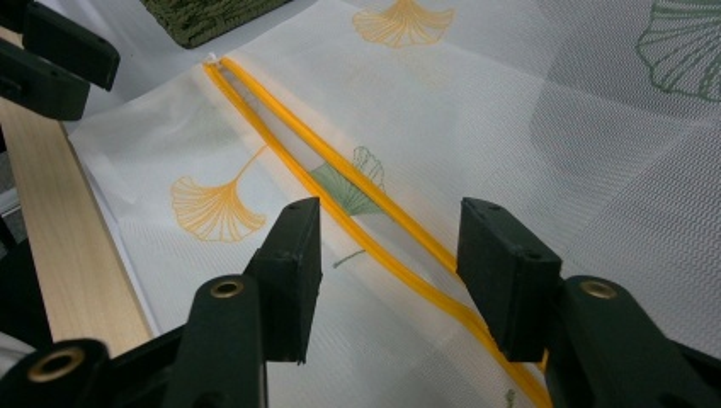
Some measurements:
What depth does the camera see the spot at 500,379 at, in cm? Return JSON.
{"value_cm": 12.0}

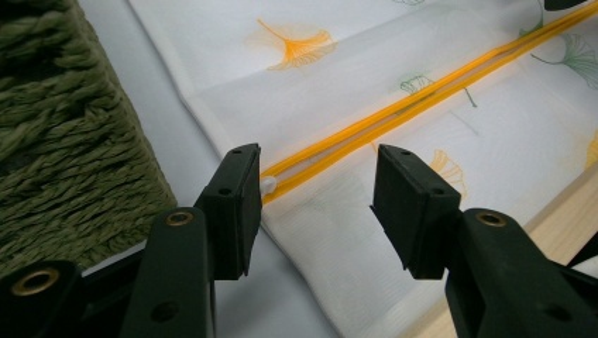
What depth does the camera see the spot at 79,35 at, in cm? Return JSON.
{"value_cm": 5.6}

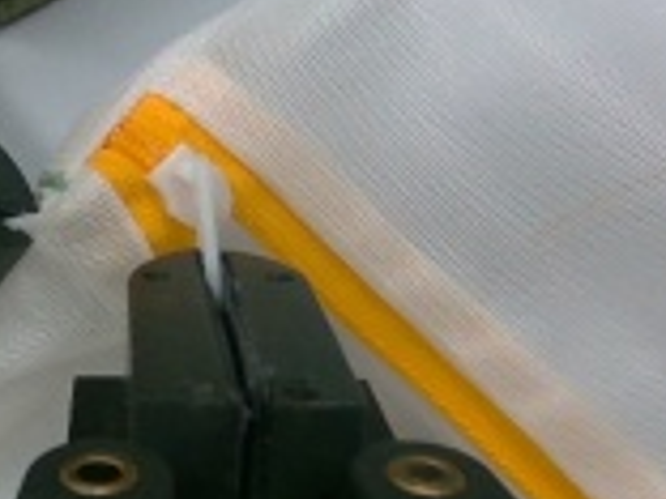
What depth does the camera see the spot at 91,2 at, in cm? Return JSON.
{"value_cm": 21.2}

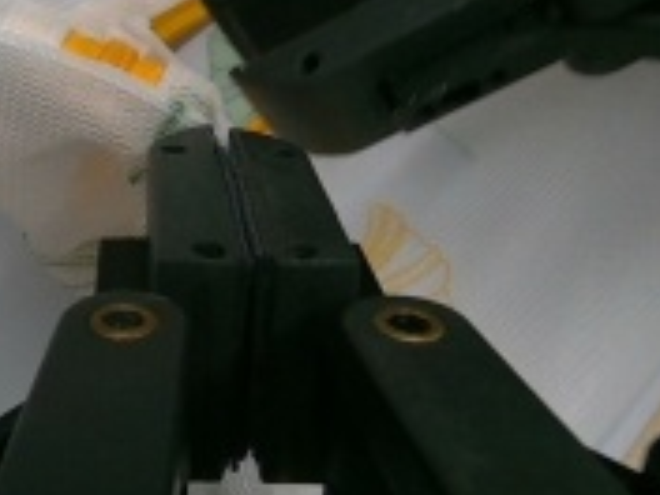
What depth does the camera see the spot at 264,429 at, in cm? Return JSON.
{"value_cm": 8.5}

